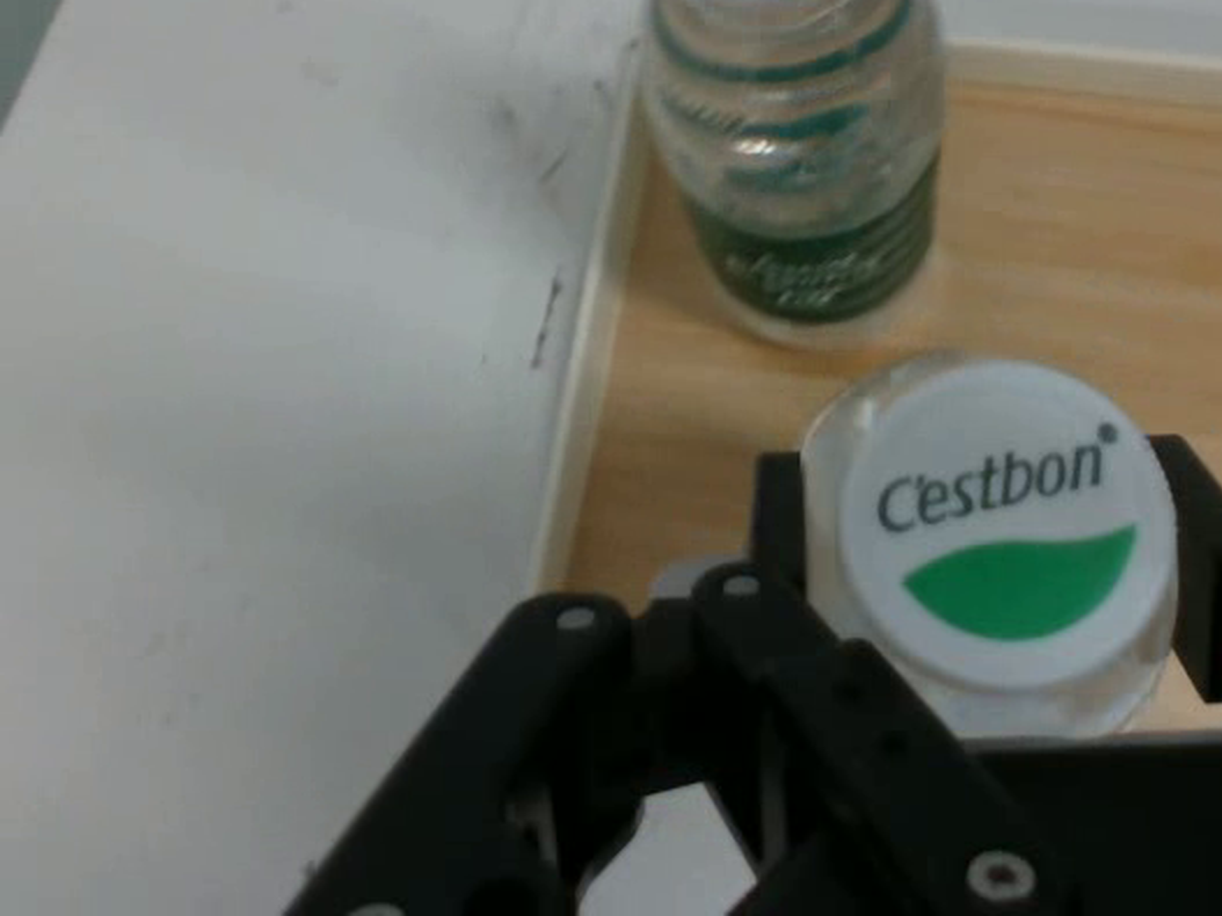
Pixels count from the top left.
1. Would the round cap make it through a 9cm-wide passage? Yes or no?
yes
2. Distance of the round cap from the lens? Tell me briefly.
About 16.8cm from the camera.
